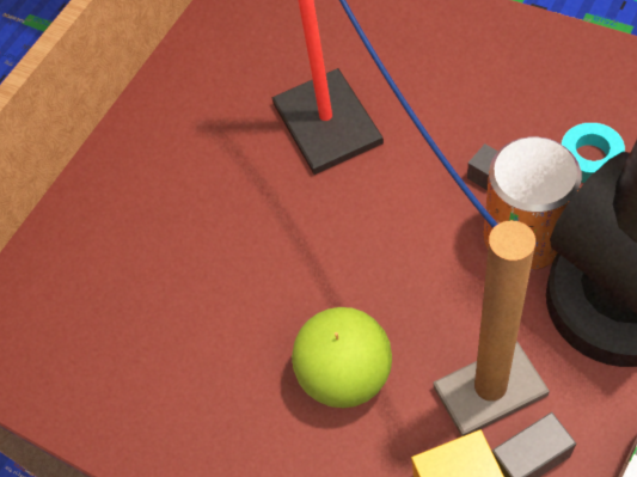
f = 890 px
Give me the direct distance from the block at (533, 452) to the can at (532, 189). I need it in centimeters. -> 20.8
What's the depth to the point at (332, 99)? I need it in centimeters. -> 91.7
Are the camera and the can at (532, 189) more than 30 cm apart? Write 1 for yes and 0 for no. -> 1
